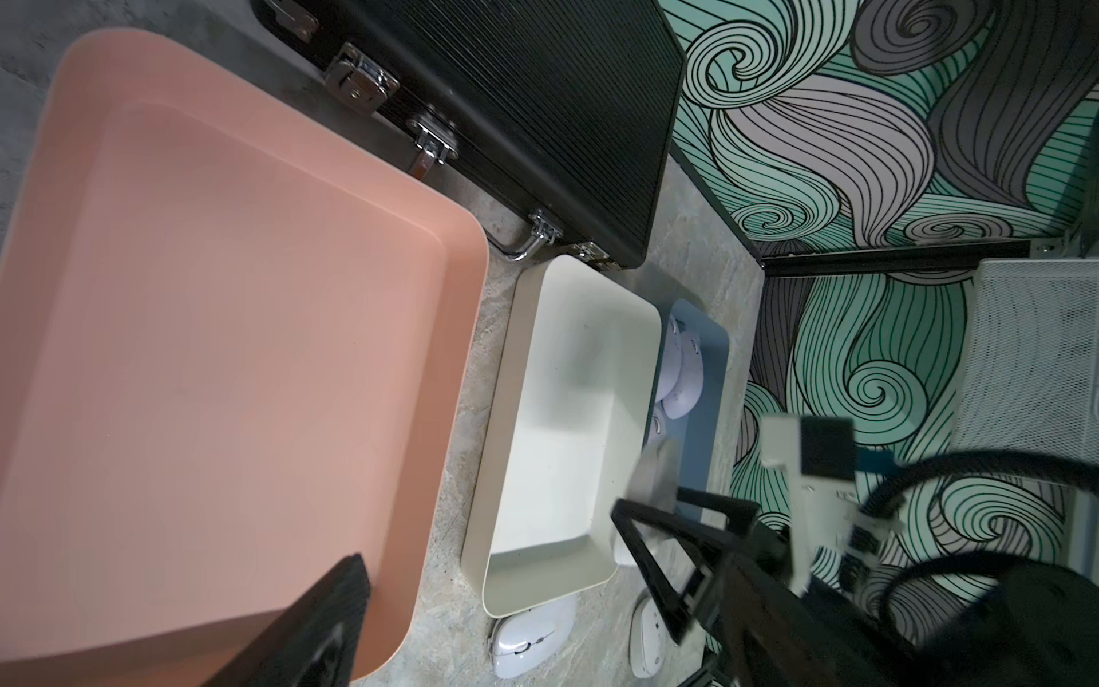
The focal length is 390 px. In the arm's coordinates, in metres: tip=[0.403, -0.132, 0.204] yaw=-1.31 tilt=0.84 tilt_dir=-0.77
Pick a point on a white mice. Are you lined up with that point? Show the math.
White mice: at (532, 633)
Spot straight below the gripper: (324, 421)
Error right in the picture ≈ 0.156 m
Error up in the picture ≈ -0.208 m
Picture right, in the arm's axes = (cos(yaw), sin(yaw)) = (cos(-1.31), sin(-1.31)) = (0.258, -0.966)
Picture up, in the arm's axes = (-sin(yaw), cos(yaw)) = (0.966, 0.258)
Move = error right · picture right + error up · picture up = 0.156 · (0.258, -0.966) + (-0.208) · (0.966, 0.258) = (-0.161, -0.204) m
Goal = tip + move = (0.403, -0.132) + (-0.161, -0.204) = (0.242, -0.336) m
Distance to move = √((-0.161)² + (-0.204)²) = 0.260 m
Lined up (within 0.02 m)? 0.260 ≥ 0.02, so no
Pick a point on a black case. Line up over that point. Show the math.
Black case: at (547, 79)
Spot straight below the gripper: (324, 421)
Error right in the picture ≈ 0.124 m
Error up in the picture ≈ 0.203 m
Picture right, in the arm's axes = (cos(yaw), sin(yaw)) = (cos(-1.31), sin(-1.31)) = (0.258, -0.966)
Picture up, in the arm's axes = (-sin(yaw), cos(yaw)) = (0.966, 0.258)
Move = error right · picture right + error up · picture up = 0.124 · (0.258, -0.966) + 0.203 · (0.966, 0.258) = (0.228, -0.067) m
Goal = tip + move = (0.403, -0.132) + (0.228, -0.067) = (0.631, -0.199) m
Distance to move = √(0.228² + (-0.067)²) = 0.238 m
Lined up before the move (within 0.02 m)? 0.238 ≥ 0.02, so no
